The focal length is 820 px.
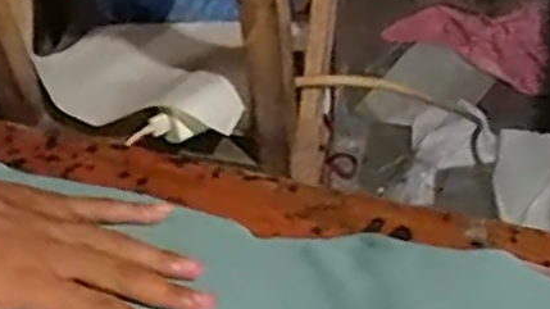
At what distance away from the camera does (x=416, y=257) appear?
49.3cm

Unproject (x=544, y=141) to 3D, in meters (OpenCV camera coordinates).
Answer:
(0.450, -0.021, 1.377)

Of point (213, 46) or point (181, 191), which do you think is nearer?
point (181, 191)

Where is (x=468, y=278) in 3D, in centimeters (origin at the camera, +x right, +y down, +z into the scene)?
(11.4, 7.3, 48.2)

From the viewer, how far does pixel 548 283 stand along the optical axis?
1.602 ft

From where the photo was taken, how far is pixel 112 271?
47.6 cm

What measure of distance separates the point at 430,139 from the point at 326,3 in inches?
34.40

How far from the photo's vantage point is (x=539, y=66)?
166.2cm

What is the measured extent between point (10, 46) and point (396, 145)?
3.523 feet

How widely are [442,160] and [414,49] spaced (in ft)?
1.320

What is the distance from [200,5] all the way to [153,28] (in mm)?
64

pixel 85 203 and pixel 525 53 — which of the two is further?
pixel 525 53

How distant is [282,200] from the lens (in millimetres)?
554

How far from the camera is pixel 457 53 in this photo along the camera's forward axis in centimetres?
178.0

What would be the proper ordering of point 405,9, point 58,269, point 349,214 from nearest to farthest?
point 58,269 < point 349,214 < point 405,9

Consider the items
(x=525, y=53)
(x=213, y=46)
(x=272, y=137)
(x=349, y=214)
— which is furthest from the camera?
(x=525, y=53)

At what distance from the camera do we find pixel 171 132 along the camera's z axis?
0.697m

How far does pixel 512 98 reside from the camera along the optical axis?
68.06 inches

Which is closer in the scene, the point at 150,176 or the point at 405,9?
the point at 150,176

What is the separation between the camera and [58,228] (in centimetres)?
48.6

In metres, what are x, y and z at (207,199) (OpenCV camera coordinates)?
(-0.046, 0.030, 0.550)

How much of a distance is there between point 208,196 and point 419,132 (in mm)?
1160

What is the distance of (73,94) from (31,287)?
35.7cm
